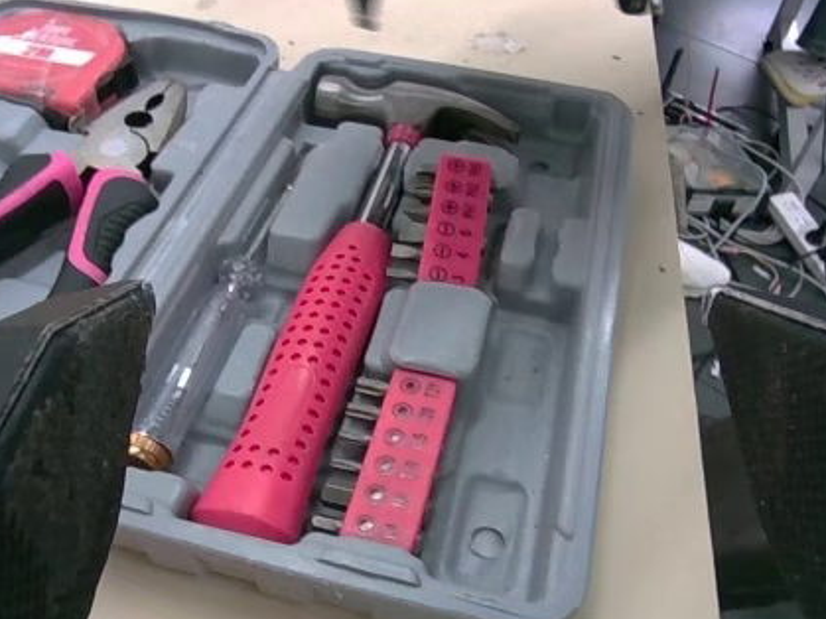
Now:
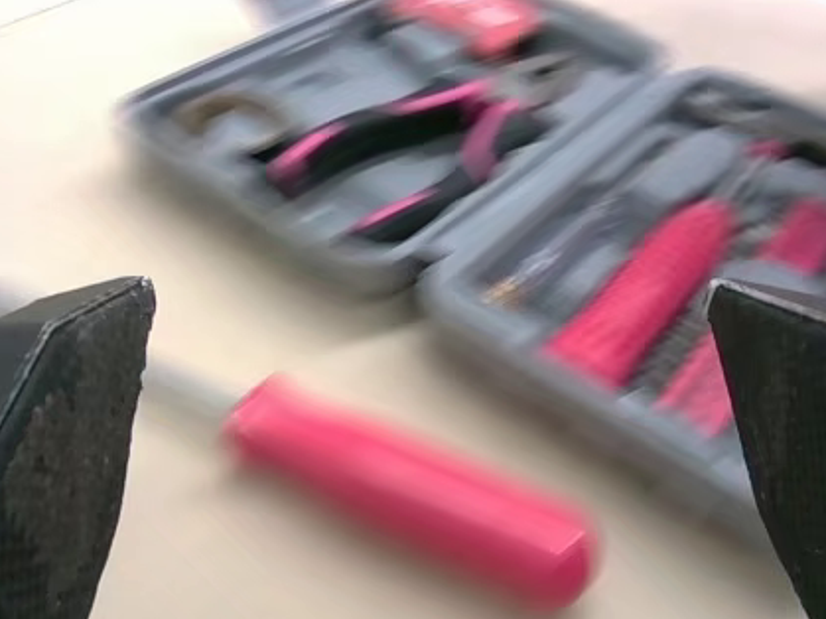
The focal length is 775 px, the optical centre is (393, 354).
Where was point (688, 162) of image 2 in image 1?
[324, 180]
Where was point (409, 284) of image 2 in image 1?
hidden
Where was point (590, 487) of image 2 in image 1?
out of view
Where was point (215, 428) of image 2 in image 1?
out of view
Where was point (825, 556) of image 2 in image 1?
on the gripper
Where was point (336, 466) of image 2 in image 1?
out of view
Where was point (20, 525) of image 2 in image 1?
on the gripper
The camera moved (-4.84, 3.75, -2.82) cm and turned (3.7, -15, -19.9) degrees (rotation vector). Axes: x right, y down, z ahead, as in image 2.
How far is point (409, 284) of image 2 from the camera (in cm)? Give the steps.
In image 1: hidden, so can't triangulate
Estimated depth: about 24.0 cm
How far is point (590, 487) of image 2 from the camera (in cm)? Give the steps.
In image 1: out of view, so can't triangulate
Estimated depth: about 19.2 cm
